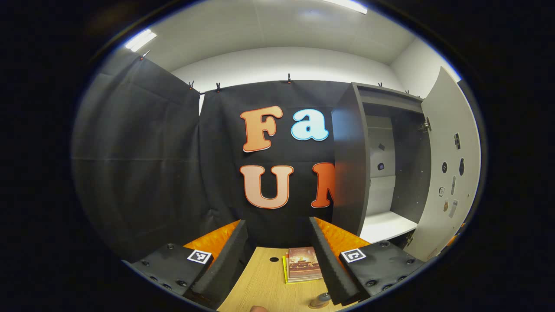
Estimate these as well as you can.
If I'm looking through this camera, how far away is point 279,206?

33.8 inches

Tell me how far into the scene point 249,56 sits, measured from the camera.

49.5 inches

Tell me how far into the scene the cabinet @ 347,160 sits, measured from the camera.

19.6 inches

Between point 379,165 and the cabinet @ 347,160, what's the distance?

11.5 inches

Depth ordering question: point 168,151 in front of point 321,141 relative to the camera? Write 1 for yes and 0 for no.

1

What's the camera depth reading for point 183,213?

24.7 inches

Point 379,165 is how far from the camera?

23.5 inches

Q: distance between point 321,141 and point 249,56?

59.2 inches

